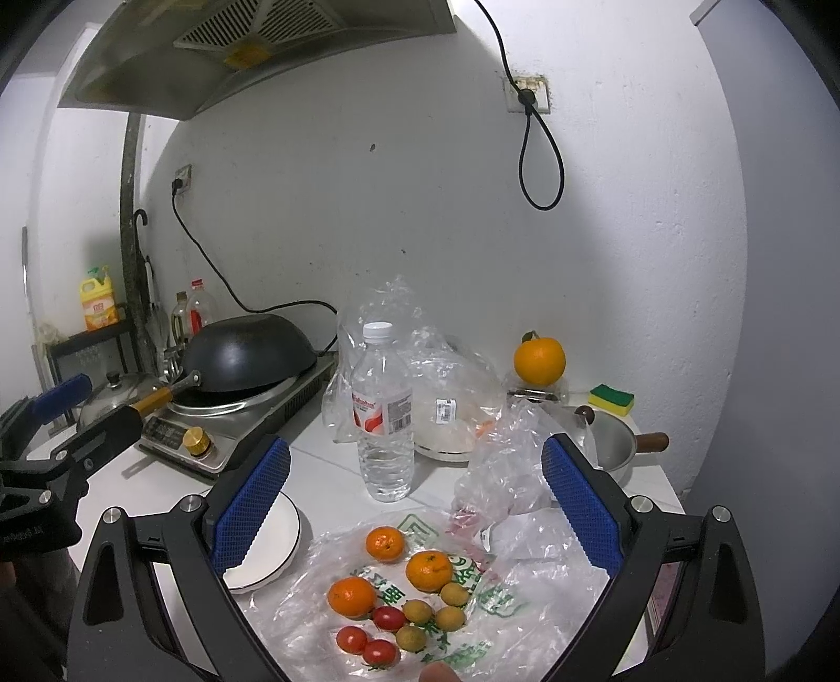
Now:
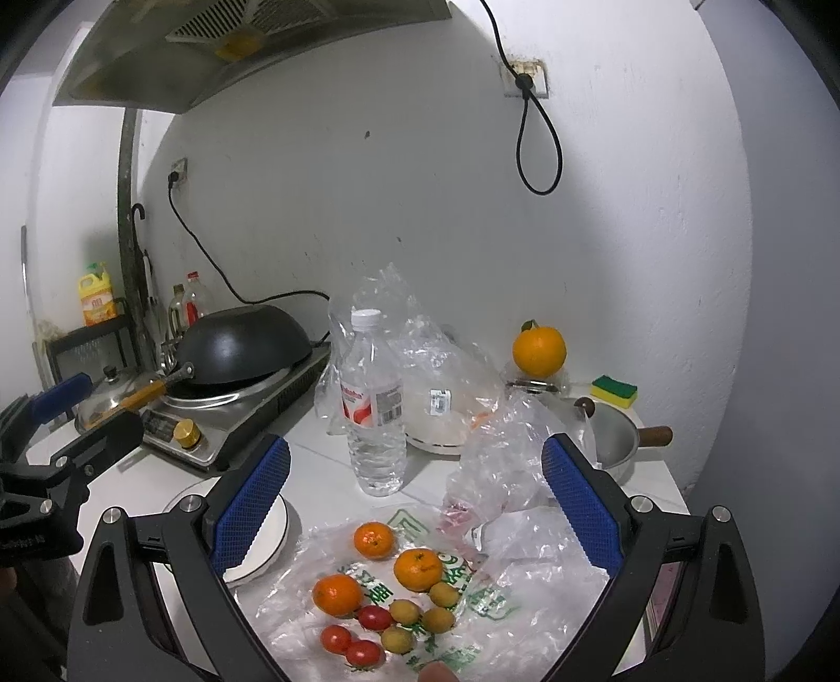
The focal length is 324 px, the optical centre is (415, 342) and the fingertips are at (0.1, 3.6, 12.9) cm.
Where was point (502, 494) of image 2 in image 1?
[509, 497]
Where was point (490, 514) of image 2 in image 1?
[496, 516]
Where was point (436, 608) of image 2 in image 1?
[447, 607]
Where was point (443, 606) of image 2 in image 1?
[454, 605]
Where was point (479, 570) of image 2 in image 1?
[487, 570]
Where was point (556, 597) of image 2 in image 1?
[561, 594]
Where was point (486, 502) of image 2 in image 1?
[493, 505]
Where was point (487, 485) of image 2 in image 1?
[495, 489]
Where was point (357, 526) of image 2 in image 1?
[369, 530]
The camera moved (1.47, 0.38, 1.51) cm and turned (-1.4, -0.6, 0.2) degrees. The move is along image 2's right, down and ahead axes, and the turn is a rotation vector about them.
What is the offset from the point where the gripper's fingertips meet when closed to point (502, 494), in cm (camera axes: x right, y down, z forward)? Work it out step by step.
Match in image 1: (509, 497)
Lens distortion: too large to triangulate
Estimated depth ~ 27.0 cm
Right of the camera ~ 8.1 cm
Down from the camera ~ 14.2 cm
From the fingertips = (right, down, depth) - fingertips = (8.1, 14.2, 27.0) - (0.1, 3.6, 12.9) = (8.0, 10.6, 14.1) cm
If I closed now, would that point be between the fingertips? no
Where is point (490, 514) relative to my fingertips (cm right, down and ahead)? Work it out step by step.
Match in image 1: (496, 516)
Lens distortion: too large to triangulate
Estimated depth ~ 26.9 cm
Right of the camera ~ 7.0 cm
Down from the camera ~ 16.3 cm
From the fingertips = (right, down, depth) - fingertips = (7.0, 16.3, 26.9) - (0.1, 3.6, 12.9) = (6.9, 12.7, 14.0) cm
If I closed now, would that point be between the fingertips? no
